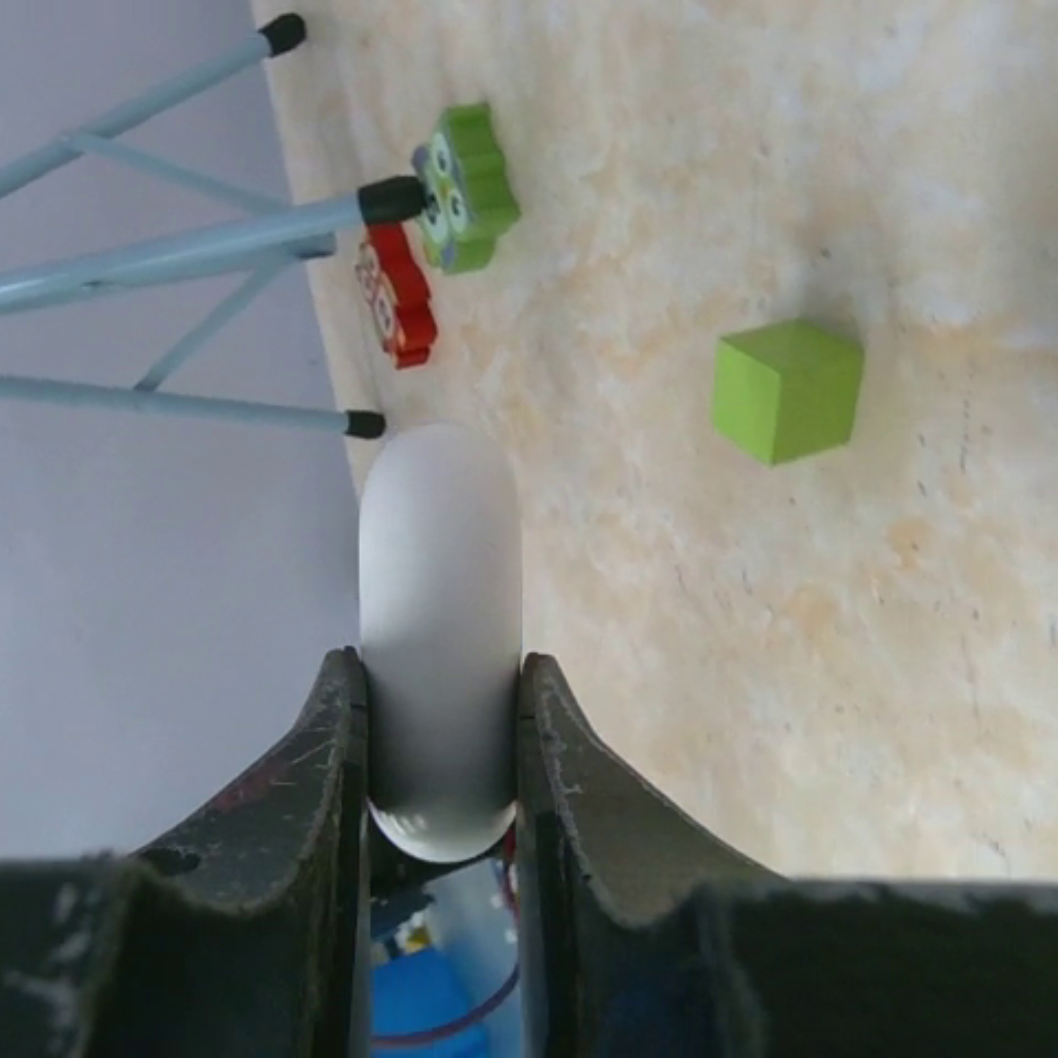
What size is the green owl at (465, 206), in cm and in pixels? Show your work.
Actual span ≈ 6.3 cm
Edge pixels: (445, 114), (480, 268)
Span in the image = sqrt((480 - 445)^2 + (268 - 114)^2) = 158 px
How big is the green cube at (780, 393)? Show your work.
Actual span ≈ 3.4 cm
Edge pixels: (713, 393), (858, 393)
Span in the image = 858 - 713 = 145 px
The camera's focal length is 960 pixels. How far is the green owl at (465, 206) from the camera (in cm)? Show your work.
Distance = focal length * actual span / span in the image = 960 * 6.3 / 158 = 38.3 cm
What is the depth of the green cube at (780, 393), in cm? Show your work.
Distance = focal length * actual span / span in the image = 960 * 3.4 / 145 = 22.5 cm
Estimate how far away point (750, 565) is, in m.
0.29
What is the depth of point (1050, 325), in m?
0.18
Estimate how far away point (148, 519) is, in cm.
77.9
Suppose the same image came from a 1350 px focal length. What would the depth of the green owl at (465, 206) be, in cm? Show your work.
Distance = focal length * actual span / span in the image = 1350 * 6.3 / 158 = 53.8 cm
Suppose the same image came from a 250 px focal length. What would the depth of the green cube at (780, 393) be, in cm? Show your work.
Distance = focal length * actual span / span in the image = 250 * 3.4 / 145 = 5.9 cm
